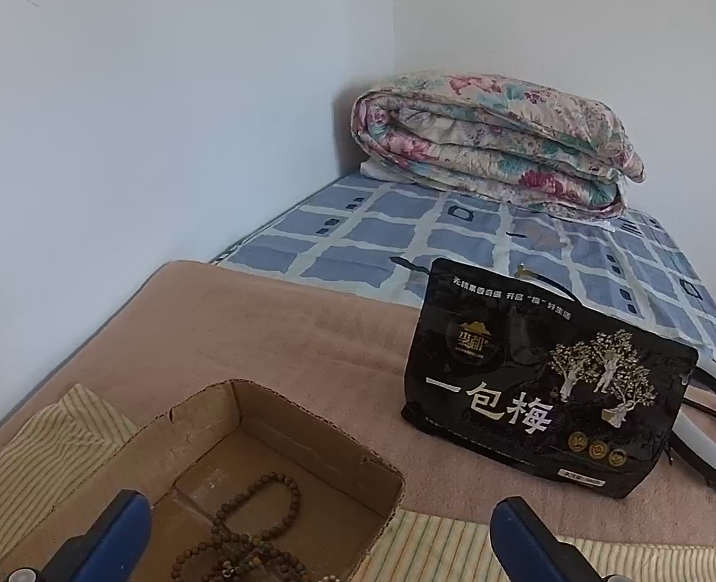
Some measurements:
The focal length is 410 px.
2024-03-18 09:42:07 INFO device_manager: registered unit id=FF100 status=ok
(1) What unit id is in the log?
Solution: FF100
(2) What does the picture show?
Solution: A bed with a folded floral quilt, a black package with Chinese writing, and an open cardboard box holding a string of brown beads.
(3) what depth is the black snack bag at x=541, y=392 at
Answer in meters.
Solution: 0.301 metres.
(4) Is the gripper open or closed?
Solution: The gripper is open.
